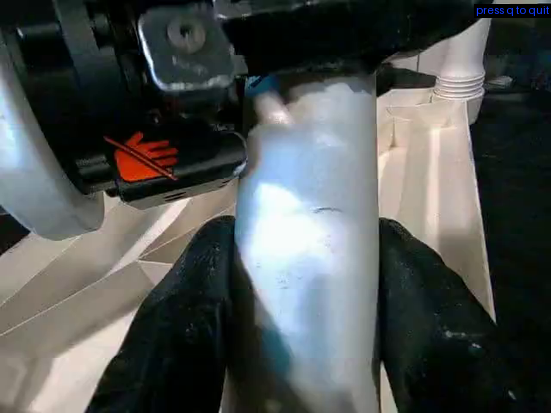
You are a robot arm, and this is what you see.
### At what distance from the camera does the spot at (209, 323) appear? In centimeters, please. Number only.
6.7

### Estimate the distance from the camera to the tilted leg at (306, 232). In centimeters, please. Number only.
8.3

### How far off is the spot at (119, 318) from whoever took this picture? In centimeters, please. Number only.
24.3

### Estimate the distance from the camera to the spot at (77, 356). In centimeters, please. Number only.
22.6

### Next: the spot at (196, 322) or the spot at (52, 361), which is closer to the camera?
spot at (196, 322)

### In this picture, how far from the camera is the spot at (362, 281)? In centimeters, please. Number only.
8.3

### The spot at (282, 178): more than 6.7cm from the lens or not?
Yes.

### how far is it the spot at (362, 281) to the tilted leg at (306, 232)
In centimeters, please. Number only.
1.8

